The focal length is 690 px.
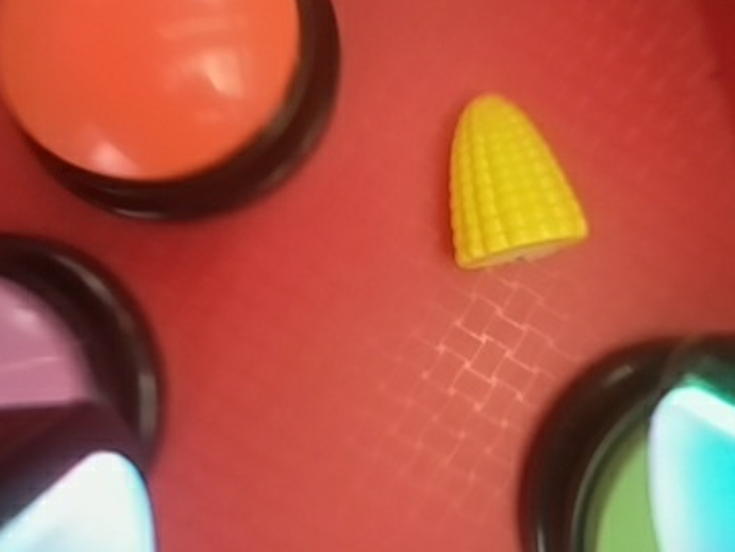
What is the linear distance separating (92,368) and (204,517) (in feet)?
0.169

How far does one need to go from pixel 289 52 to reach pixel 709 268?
12.5cm

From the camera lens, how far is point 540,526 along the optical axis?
6.72 inches

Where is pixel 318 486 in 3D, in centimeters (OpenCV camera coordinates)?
(-1.2, 5.3, 18.0)

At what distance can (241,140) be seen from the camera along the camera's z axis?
0.492 feet

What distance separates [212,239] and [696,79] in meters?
0.140

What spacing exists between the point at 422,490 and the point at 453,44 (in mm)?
118

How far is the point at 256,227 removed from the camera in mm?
180

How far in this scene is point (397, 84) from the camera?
18.0cm

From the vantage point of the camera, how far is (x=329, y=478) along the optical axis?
0.590ft

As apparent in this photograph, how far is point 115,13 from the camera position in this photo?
5.76 inches

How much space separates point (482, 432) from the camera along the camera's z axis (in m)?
0.181

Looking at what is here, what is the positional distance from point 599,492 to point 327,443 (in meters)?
0.067

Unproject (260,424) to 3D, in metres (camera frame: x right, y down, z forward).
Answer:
(-0.027, 0.038, 0.179)

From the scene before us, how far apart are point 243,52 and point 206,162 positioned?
2.6cm

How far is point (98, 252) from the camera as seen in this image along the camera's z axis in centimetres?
17.9

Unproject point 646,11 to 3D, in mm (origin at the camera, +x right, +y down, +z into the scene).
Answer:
(78, -74, 181)

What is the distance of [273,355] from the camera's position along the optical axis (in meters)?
0.180
